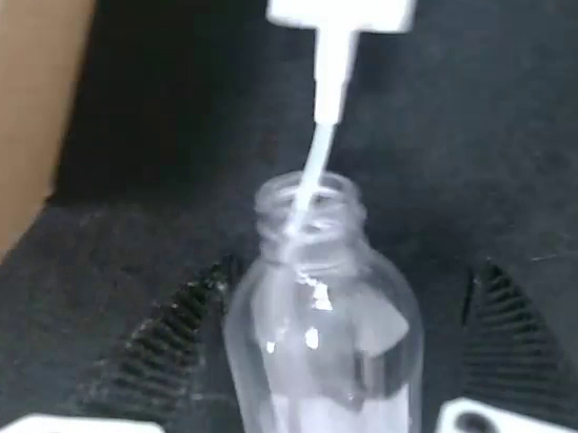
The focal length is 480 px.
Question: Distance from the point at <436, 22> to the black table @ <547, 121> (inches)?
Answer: about 1.5 in

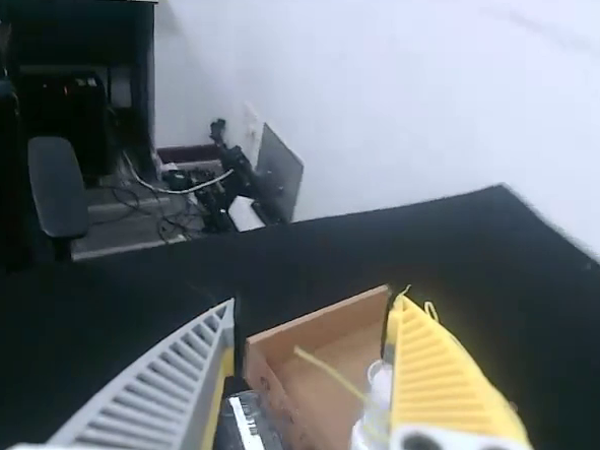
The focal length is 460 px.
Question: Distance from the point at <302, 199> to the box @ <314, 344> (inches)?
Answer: about 36.7 in

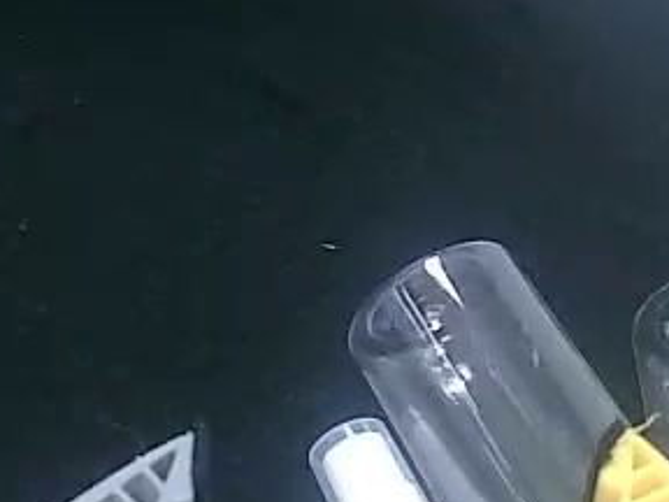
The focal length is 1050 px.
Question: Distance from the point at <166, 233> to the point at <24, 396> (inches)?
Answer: about 2.2 in

